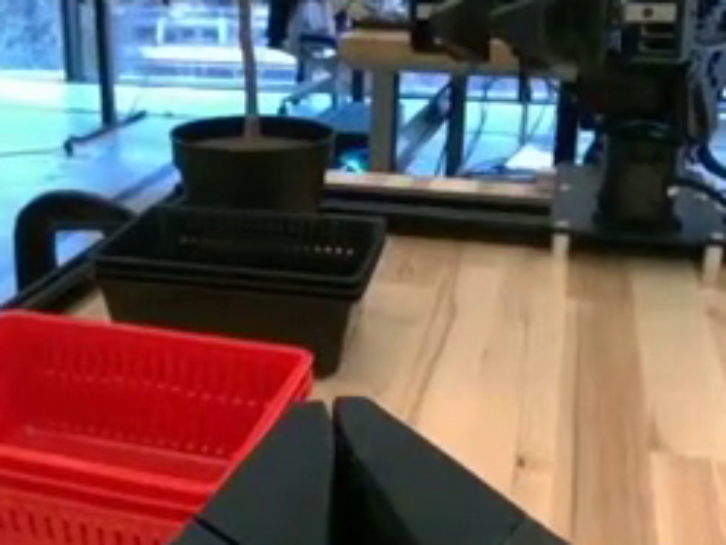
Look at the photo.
The camera is separated from pixel column 634, row 155 by 72.7 centimetres.
Out of pixel column 220, row 24 and pixel column 51, row 225, the one further from the camera is pixel column 220, row 24.
Seen from the camera, pixel column 497, row 415 lies at a depth of 50.4 centimetres.
With pixel column 637, row 409 set to zero depth, pixel column 202, row 240 sits at 10.5 centimetres.
The distance from pixel column 497, row 415 to pixel column 202, row 240 is 23.3 centimetres.
A straight line from pixel column 220, row 432 to pixel column 51, row 225 would be 35.5 centimetres long.
Looking through the camera, pixel column 220, row 432 is about 41.4 centimetres away.
